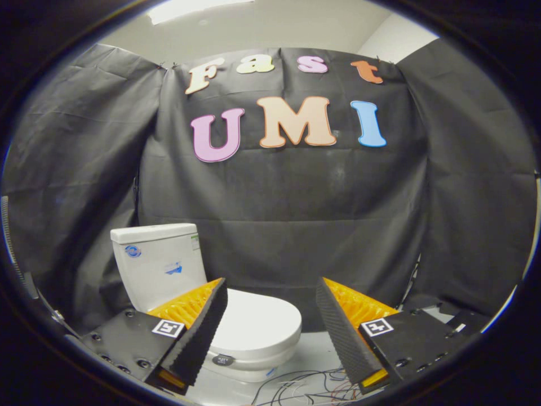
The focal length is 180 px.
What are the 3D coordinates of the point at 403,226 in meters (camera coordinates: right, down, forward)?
(0.672, 0.132, 0.754)

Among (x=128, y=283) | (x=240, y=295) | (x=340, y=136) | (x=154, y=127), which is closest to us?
(x=128, y=283)

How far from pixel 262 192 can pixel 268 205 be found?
0.072 m

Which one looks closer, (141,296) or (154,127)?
(141,296)

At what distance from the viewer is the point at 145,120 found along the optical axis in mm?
770

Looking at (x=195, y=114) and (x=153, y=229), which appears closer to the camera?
(x=153, y=229)

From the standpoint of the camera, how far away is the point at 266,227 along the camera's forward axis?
825 mm

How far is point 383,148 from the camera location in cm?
74.7

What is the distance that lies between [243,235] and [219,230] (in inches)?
4.85

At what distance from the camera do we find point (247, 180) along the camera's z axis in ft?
2.687

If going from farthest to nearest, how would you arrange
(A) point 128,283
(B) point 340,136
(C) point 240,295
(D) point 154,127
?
(D) point 154,127 > (B) point 340,136 > (C) point 240,295 > (A) point 128,283

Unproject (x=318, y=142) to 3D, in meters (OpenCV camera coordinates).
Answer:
(0.210, -0.309, 0.757)

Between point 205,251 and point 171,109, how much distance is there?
0.958 metres

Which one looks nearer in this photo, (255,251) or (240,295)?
(240,295)

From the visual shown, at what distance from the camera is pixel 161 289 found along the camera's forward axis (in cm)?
48.4

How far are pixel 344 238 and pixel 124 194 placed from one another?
115.5 centimetres

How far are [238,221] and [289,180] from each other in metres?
0.314

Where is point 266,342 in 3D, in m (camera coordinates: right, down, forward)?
(-0.012, 0.354, 0.296)

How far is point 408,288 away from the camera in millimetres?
799

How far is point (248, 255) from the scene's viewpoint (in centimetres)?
83.0

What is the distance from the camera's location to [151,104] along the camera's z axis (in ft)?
2.574

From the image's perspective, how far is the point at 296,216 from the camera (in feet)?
2.669

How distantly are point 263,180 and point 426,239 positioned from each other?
3.218 feet
